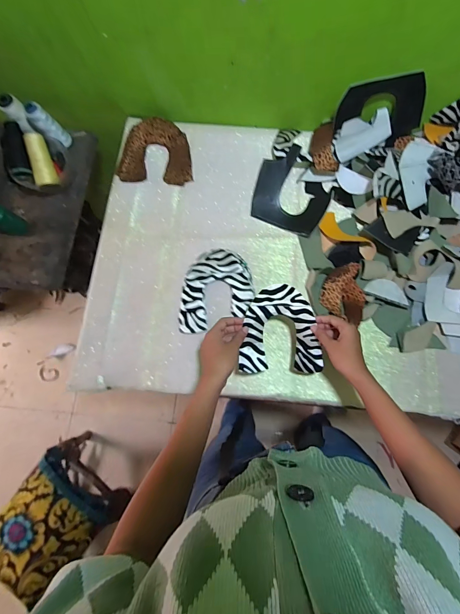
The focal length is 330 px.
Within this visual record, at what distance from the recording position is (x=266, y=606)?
20.9cm

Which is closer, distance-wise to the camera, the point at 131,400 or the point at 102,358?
the point at 102,358

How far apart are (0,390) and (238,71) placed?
4.915 ft

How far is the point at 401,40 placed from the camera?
0.463m

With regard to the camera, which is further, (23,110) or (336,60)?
(23,110)

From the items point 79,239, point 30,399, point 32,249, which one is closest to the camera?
point 32,249

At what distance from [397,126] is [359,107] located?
0.327 feet

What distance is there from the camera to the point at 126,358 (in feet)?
2.282

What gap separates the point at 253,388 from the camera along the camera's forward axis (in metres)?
0.650

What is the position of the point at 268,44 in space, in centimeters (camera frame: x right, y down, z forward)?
(6.9, -46.3, 52.1)

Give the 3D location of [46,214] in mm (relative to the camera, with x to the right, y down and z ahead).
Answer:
(-412, -221, 786)

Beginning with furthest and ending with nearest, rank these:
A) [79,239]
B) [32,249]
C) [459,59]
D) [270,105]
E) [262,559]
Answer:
1. [79,239]
2. [32,249]
3. [270,105]
4. [459,59]
5. [262,559]

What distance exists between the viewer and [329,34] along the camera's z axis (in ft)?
1.559

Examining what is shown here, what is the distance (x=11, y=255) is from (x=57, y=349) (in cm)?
82.7

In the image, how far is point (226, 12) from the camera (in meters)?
0.482

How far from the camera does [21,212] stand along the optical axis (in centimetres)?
77.8

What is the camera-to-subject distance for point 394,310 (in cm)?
63.0

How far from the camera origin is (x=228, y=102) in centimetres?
69.4

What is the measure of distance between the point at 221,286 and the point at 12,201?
0.522 meters

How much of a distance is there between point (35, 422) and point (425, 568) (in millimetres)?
1536

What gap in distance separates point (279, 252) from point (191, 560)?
548 millimetres

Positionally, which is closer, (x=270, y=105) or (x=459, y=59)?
(x=459, y=59)

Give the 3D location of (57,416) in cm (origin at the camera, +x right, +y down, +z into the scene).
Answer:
(-65.6, 40.6, 143.7)
